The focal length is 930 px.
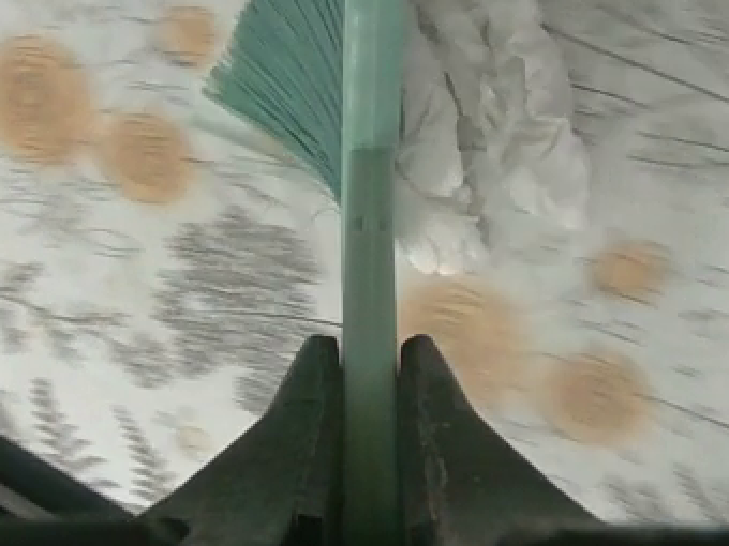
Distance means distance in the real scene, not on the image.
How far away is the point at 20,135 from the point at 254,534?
0.799ft

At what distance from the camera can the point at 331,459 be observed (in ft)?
0.321

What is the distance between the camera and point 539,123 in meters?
0.240

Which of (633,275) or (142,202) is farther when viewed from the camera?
(142,202)

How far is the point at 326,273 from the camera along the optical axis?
0.272m

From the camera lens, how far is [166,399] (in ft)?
0.980

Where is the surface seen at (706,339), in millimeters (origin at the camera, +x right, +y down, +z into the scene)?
(91, 18, 247)

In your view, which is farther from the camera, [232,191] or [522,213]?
[232,191]

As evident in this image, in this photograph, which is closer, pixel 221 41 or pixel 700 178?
pixel 700 178

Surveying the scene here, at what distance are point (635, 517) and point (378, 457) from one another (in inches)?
7.21

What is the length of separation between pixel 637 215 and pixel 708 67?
4.1 cm

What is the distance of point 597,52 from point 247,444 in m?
0.171

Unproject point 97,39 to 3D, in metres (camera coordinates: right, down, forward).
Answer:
(-0.079, -0.069, 0.272)

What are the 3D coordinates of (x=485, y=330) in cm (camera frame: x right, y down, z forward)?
(3.4, 1.6, 26.3)

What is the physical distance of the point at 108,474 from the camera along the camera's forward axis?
31.3 centimetres

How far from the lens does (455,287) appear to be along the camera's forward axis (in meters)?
0.262

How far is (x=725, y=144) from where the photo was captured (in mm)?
232

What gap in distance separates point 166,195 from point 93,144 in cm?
2.8

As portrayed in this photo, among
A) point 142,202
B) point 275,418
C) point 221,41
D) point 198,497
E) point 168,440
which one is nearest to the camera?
point 198,497

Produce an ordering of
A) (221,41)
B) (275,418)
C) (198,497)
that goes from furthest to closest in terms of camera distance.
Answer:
(221,41)
(275,418)
(198,497)

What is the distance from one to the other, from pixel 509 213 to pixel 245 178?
3.04 inches

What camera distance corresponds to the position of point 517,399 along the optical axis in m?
0.266

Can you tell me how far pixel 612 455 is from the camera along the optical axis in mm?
263
